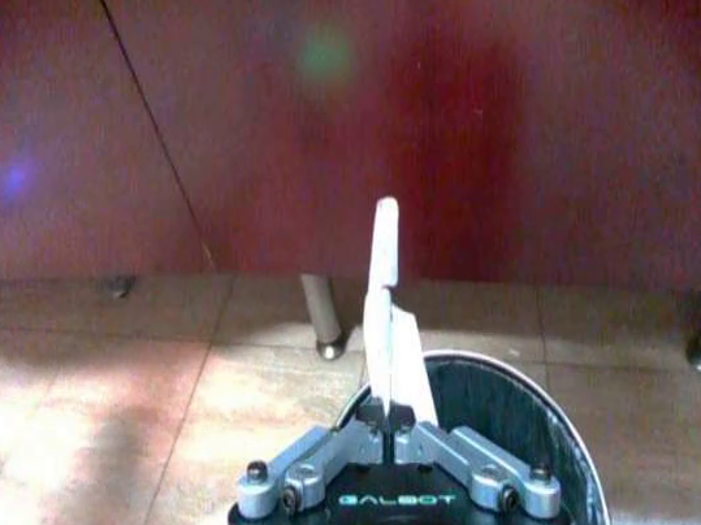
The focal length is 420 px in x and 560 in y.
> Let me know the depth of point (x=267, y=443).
Approximately 0.716 metres.
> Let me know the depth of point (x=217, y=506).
Approximately 0.687 metres.
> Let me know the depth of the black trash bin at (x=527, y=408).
Approximately 0.412 metres.
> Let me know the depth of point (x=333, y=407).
Approximately 0.711 metres.
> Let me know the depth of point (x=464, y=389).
Approximately 0.437 metres.
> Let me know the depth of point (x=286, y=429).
Approximately 0.715 metres.
